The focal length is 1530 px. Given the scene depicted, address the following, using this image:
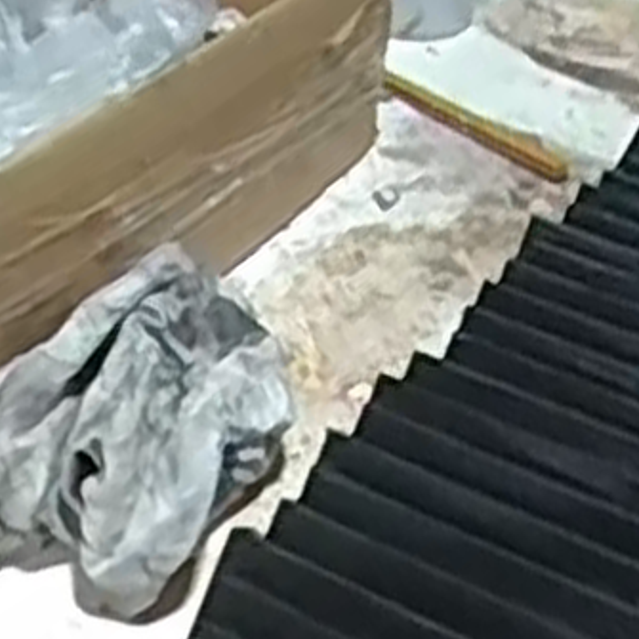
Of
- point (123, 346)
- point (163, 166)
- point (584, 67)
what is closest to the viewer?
point (123, 346)

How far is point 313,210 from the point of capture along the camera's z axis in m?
0.782

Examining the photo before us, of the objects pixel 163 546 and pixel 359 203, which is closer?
pixel 163 546

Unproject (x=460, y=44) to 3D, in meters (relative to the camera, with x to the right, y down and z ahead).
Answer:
(0.091, -0.178, 0.978)

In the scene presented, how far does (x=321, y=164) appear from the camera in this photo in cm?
78.8

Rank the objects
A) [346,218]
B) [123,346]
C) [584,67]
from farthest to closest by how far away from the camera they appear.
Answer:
[584,67], [346,218], [123,346]

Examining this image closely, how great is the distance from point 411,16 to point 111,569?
0.534 meters

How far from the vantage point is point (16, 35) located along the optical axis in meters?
0.597

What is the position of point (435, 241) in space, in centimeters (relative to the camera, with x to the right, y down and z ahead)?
(5.8, -3.9, 76.6)

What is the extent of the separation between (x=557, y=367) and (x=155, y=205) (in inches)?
7.07

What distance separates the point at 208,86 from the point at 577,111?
0.336m

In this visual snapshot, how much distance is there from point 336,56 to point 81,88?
190 millimetres

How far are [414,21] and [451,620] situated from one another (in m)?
0.552

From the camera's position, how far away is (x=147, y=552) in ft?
1.744

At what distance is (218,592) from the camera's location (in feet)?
1.665

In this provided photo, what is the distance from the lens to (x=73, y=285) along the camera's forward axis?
0.609 metres

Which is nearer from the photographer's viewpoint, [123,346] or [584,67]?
[123,346]

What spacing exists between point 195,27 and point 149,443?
18.8 centimetres

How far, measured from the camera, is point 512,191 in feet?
2.648

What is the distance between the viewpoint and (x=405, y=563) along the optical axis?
1.711ft

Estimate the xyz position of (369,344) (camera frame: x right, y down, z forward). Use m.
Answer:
(0.022, 0.011, 0.693)

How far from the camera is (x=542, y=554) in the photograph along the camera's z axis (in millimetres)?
527
